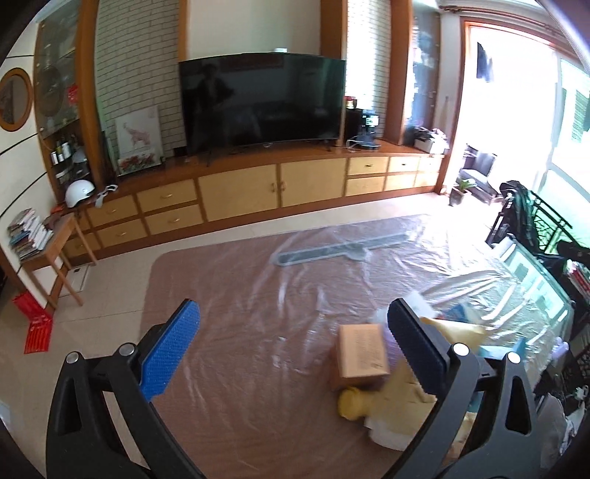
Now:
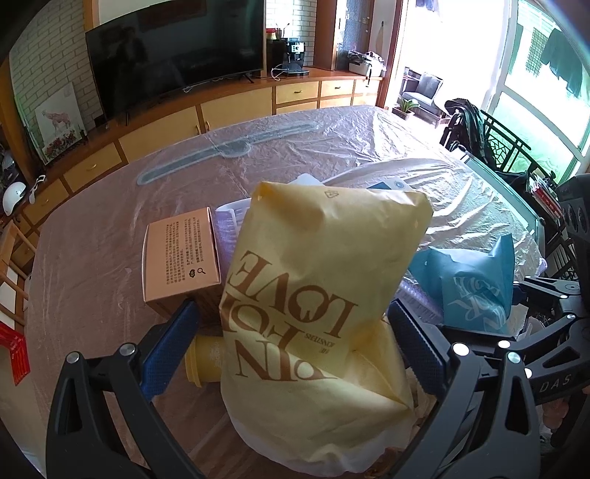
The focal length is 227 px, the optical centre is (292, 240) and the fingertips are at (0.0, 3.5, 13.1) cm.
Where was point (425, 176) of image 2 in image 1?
[481, 287]
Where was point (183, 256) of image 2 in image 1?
[368, 354]
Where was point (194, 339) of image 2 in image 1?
[352, 392]
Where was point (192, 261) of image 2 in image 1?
[374, 359]
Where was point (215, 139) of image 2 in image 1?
[338, 236]
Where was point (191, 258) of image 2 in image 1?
[373, 356]
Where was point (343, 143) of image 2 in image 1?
[429, 256]
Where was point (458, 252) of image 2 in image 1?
[494, 348]
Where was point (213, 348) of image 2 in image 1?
[368, 399]
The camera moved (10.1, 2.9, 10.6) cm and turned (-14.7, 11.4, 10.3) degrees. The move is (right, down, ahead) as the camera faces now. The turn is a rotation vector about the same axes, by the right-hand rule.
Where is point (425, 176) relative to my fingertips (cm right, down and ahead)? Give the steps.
Same point in image 1: (481, 287)
Lens distortion: too large to triangulate
Depth by eye ≈ 26.3 cm
Right of the camera ≈ 18.2 cm
Down from the camera ≈ -8.8 cm
Offset = (right, down, depth) - fingertips = (18.2, -8.8, 26.3) - (0.0, 3.5, 13.1) = (18.2, -12.3, 13.2) cm
Between the fingers? no
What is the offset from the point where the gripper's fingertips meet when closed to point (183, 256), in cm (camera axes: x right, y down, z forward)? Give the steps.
Same point in image 1: (368, 354)
Lens distortion: too large to triangulate
Depth by eye ≈ 11.3 cm
Right of the camera ≈ -5.9 cm
Down from the camera ≈ 0.8 cm
Offset = (right, down, depth) - fingertips = (-5.9, 0.8, 11.3) - (0.0, 3.5, 13.1) = (-5.9, -2.7, -1.8) cm
Between the fingers? no
